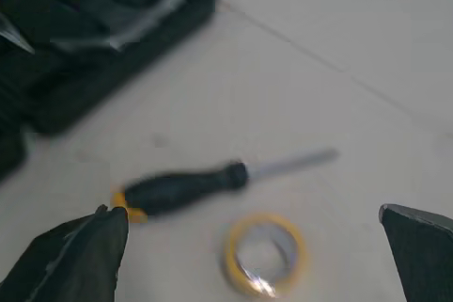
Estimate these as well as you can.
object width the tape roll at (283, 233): 46 mm
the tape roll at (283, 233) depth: 224 mm
